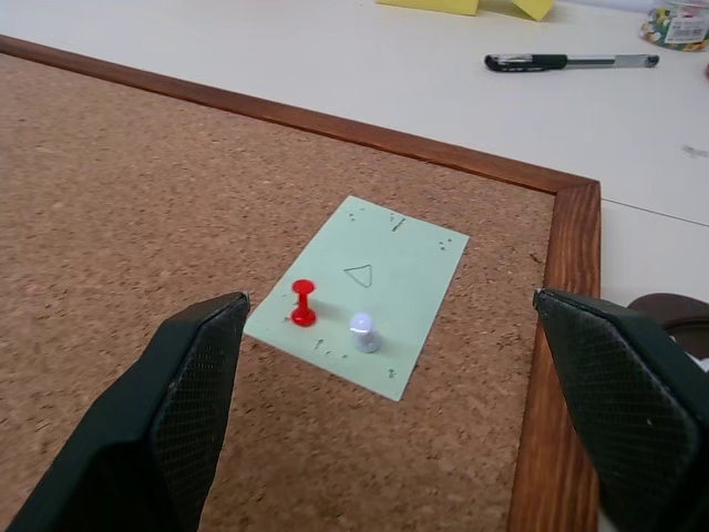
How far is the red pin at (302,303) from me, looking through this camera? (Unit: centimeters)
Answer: 13 centimeters, roughly.
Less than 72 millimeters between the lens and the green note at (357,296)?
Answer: No.
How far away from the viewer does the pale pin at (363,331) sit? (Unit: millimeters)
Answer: Close to 125 millimeters.
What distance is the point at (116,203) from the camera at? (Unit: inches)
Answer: 7 inches or so.
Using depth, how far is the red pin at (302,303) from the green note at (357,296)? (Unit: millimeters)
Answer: Roughly 20 millimeters in a straight line.
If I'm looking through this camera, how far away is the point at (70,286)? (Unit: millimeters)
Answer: Close to 137 millimeters.
